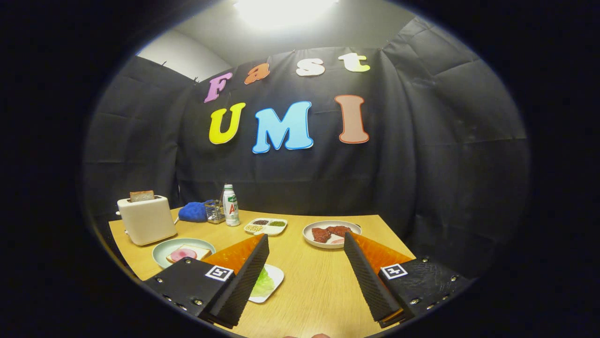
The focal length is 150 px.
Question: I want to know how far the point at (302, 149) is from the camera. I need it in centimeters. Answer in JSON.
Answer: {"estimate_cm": 64.3}

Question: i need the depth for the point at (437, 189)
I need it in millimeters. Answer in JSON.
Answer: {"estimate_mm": 437}

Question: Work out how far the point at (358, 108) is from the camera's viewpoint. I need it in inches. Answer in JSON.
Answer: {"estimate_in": 21.7}

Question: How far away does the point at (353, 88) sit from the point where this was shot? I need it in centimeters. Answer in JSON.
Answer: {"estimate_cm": 53.4}

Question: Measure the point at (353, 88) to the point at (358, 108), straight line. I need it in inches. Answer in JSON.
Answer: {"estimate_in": 4.2}

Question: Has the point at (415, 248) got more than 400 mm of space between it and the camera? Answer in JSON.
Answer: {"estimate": true}

